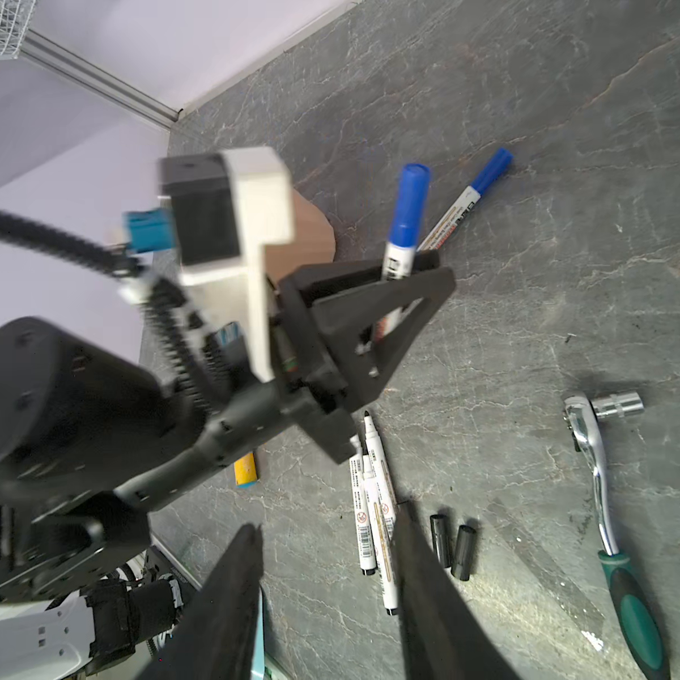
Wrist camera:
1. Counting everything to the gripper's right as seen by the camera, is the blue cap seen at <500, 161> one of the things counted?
Yes.
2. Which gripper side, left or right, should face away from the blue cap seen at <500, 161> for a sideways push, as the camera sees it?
Left.
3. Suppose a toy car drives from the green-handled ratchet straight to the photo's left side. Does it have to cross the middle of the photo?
Yes.
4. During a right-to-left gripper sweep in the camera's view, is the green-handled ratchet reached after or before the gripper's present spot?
Before.
